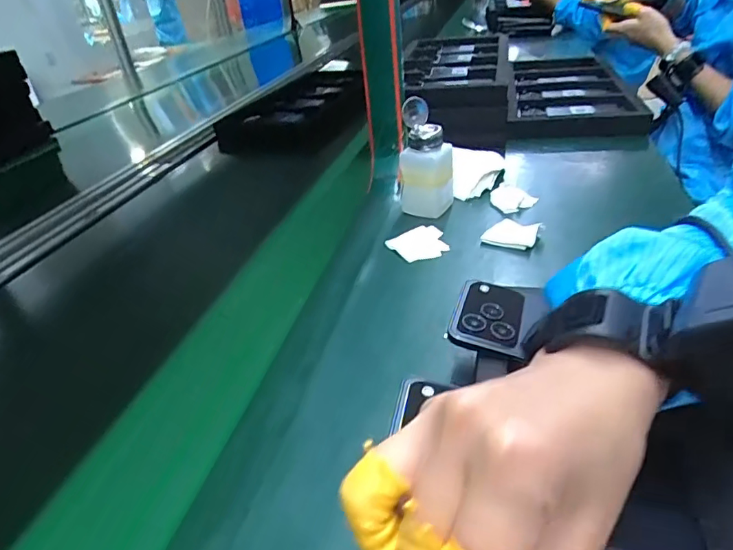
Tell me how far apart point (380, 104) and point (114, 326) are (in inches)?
71.50

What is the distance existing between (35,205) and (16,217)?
0.157ft

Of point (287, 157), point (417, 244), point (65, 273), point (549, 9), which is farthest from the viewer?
point (65, 273)

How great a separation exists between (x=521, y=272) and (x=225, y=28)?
2.53 m

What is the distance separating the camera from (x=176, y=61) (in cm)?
231.5

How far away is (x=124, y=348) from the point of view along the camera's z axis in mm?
2048

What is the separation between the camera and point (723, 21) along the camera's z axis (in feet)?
2.60

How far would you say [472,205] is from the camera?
625 millimetres

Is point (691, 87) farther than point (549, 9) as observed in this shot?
No

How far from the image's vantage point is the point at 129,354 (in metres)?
2.03

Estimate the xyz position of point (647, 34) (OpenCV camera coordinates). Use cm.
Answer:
(54.1, -46.3, 96.3)

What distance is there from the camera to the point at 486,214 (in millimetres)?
598

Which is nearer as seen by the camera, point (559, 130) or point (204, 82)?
point (559, 130)

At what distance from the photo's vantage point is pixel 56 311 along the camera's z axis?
189.9 centimetres

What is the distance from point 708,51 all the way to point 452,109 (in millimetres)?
448

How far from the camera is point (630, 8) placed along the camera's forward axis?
0.86m

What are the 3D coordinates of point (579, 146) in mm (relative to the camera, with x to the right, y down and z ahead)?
(307, -186, 722)

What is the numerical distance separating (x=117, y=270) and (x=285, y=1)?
1.35 metres

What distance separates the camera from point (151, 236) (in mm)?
2006

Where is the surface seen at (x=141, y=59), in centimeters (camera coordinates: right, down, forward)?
(-100.5, -96.5, 223.9)

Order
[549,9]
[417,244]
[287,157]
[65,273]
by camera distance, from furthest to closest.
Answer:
1. [65,273]
2. [549,9]
3. [287,157]
4. [417,244]

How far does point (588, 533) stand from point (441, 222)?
0.44m
